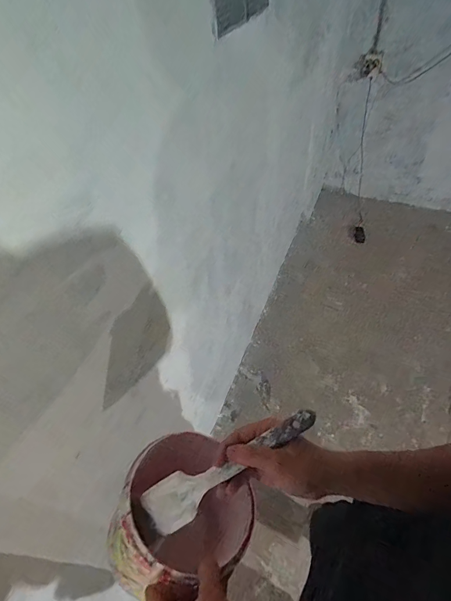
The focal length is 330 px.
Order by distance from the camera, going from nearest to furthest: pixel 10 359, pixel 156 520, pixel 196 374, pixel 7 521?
pixel 156 520, pixel 10 359, pixel 7 521, pixel 196 374

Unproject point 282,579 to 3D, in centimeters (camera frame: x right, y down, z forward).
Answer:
(21.2, 104.2, 123.2)

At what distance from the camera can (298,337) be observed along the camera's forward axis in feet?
6.349

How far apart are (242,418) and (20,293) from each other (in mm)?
1386

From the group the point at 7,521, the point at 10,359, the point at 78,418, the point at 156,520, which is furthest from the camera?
the point at 78,418

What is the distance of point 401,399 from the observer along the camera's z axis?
5.537ft

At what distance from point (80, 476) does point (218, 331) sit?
31.72 inches

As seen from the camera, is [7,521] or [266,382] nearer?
[7,521]

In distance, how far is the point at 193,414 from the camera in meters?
1.265

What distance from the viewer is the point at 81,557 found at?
2.290 feet

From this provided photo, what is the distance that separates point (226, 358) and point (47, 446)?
953 mm

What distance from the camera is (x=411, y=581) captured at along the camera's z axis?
397 millimetres

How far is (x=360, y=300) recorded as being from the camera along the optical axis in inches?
79.39

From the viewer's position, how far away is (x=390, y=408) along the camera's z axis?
1.670 meters

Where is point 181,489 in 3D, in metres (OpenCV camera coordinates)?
(-0.051, 0.218, 0.381)

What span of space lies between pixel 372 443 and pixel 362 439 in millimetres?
62

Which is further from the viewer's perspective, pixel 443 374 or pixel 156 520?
pixel 443 374

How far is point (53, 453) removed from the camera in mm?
562

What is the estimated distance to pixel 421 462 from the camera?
40.6 cm

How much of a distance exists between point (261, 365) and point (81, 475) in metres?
1.280

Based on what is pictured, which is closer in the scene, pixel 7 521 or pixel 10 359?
pixel 10 359

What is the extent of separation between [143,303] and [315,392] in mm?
1304

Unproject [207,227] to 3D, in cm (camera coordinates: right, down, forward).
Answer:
(-7.0, -28.9, 130.8)
